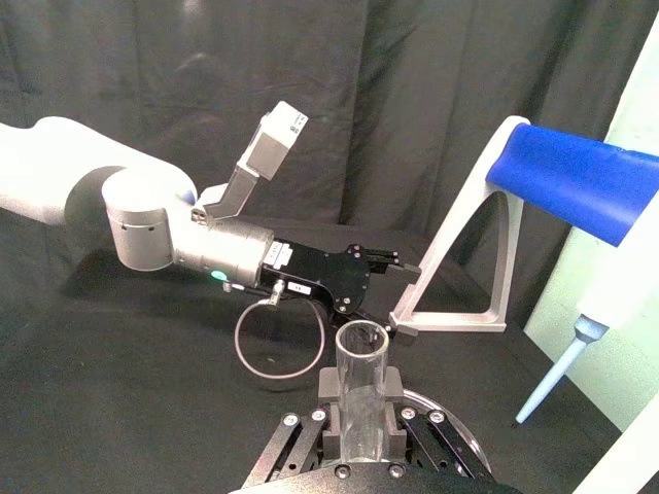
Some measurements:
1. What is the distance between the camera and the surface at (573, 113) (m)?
approx. 0.774 m
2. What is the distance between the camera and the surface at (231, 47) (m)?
approx. 0.683 m
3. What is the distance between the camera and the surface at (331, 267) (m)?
approx. 0.379 m
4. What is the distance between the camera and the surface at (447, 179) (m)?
approx. 0.828 m
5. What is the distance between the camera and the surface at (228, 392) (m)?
approx. 0.378 m
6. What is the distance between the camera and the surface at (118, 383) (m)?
approx. 0.365 m
